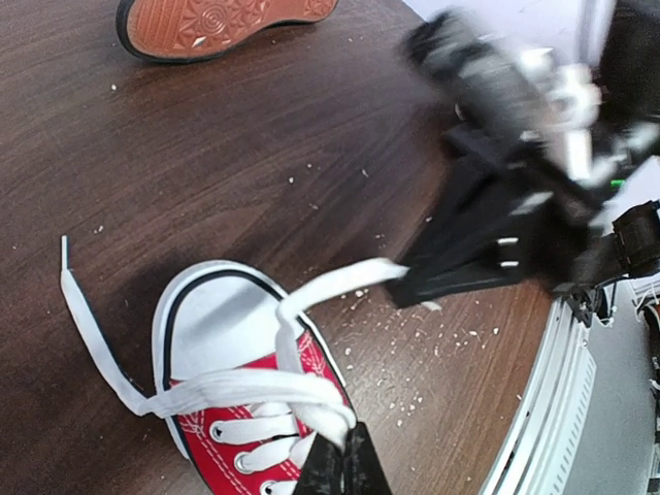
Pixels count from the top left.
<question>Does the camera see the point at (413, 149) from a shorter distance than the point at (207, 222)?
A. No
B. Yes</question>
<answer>A</answer>
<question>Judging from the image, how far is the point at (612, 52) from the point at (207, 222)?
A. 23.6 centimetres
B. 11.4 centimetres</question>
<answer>A</answer>
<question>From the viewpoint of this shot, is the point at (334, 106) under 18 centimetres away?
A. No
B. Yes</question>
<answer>A</answer>
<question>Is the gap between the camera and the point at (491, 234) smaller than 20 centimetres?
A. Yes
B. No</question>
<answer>A</answer>
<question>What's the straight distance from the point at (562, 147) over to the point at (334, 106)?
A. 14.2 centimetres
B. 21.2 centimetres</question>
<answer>B</answer>
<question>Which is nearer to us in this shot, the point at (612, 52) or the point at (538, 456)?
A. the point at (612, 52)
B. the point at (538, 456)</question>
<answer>A</answer>
